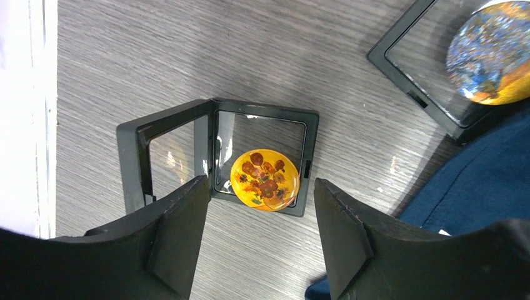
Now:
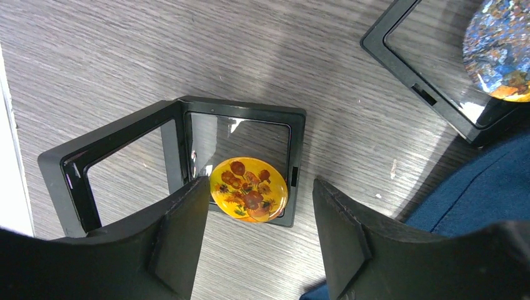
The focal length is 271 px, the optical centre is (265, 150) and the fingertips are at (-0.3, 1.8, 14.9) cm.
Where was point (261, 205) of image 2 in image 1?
[275, 193]
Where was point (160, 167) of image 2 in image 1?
[185, 161]
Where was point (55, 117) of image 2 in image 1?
[94, 115]
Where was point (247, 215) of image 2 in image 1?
[263, 203]
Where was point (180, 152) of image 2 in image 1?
[208, 145]
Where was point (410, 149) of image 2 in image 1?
[406, 147]
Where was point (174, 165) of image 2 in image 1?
[202, 157]
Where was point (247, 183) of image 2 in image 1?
[264, 172]
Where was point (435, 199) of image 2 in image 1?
[428, 191]
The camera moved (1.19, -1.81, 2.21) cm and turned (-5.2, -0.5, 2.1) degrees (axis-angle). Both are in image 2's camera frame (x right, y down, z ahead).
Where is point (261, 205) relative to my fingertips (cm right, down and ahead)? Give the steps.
In image 1: (275, 193)
Lens distortion: small
With the camera's turn undone = (275, 193) rotated by (5.2, 0.5, -2.1) degrees = (278, 168)
Parallax in y = 168 - 205 = -37 px
Pixels from centre = 168 - 150 = 18 px
Depth = (focal length * move down - pixels from centre * move ahead) / parallax = (271 * (-1.81) - 18 * 2.21) / (-37) = (-490.51 - 39.78) / (-37) = -530.29 / (-37) = 14.3 cm
Right of the camera = (x - centre x) * depth / focal length = (261 - 265) * 14.3 / 271 = -0.2 cm
Down from the camera = (y - centre y) * depth / focal length = (205 - 150) * 14.3 / 271 = 2.9 cm
Offset = (right, down, depth) - fingertips = (-0.2, 2.9, 14.3) - (-0.3, 1.8, 14.9) = (0.1, 1.1, -0.6) cm
Would closing now pinch that exact spot? yes
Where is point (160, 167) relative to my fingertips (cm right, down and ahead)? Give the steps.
In image 1: (185, 161)
Lens distortion: small
With the camera's turn undone = (185, 161) rotated by (5.2, 0.5, -2.1) degrees = (188, 139)
Parallax in x = 188 - 160 = 28 px
Pixels from centre = 188 - 265 = -77 px
Depth = (focal length * move right - pixels from centre * move ahead) / parallax = (271 * 1.19 - (-77) * 2.21) / 28 = (322.49 - (-170.17)) / 28 = 492.66 / 28 = 17.6 cm
Right of the camera = (x - centre x) * depth / focal length = (160 - 265) * 17.6 / 271 = -6.8 cm
Down from the camera = (y - centre y) * depth / focal length = (167 - 150) * 17.6 / 271 = 1.1 cm
Offset = (right, down, depth) - fingertips = (-6.8, 1.1, 17.6) - (-0.3, 1.8, 14.9) = (-6.5, -0.7, 2.7) cm
Would closing now pinch that exact spot? no
